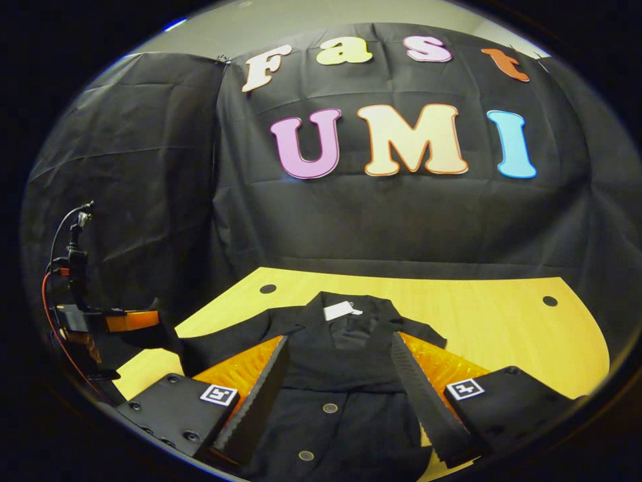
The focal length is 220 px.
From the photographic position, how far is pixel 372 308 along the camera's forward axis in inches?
18.67

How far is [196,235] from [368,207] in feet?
2.42

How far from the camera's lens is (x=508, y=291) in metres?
0.42

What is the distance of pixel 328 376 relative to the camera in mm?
275

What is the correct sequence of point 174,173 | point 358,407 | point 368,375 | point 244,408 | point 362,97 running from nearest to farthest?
1. point 244,408
2. point 358,407
3. point 368,375
4. point 362,97
5. point 174,173

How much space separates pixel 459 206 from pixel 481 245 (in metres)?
0.19

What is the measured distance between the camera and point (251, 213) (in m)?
0.99

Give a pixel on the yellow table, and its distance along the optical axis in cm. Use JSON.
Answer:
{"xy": [499, 329], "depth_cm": 30.6}

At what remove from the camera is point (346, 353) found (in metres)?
0.33

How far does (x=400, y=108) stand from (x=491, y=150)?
1.166 feet

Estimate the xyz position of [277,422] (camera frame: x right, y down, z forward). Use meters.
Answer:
(-0.066, 0.275, 0.195)

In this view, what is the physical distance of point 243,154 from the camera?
90.4 centimetres

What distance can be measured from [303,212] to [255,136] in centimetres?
46.7

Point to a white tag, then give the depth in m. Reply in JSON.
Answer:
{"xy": [340, 310], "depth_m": 0.493}

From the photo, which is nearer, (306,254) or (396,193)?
(396,193)

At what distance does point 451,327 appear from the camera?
36.2 cm

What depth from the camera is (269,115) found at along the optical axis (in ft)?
2.63

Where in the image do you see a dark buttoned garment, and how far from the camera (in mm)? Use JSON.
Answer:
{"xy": [340, 375], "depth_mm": 272}

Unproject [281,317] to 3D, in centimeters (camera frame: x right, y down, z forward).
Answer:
(-9.5, 19.9, 48.0)

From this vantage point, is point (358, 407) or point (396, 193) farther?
point (396, 193)
